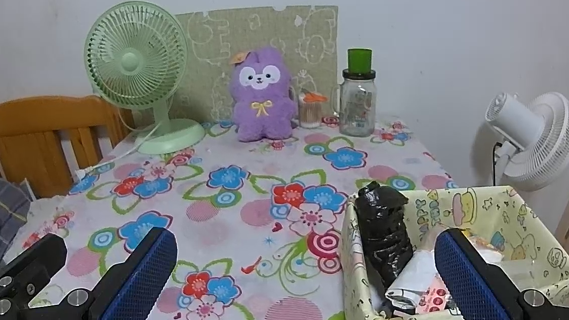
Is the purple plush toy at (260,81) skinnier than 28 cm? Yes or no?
yes

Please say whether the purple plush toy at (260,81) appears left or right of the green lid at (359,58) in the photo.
left

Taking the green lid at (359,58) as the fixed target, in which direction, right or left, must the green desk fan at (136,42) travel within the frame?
right

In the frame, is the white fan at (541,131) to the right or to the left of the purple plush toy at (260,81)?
right

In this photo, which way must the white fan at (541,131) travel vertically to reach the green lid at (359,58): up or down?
up

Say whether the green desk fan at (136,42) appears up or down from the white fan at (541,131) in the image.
up

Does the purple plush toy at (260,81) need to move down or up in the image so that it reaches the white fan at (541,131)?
down

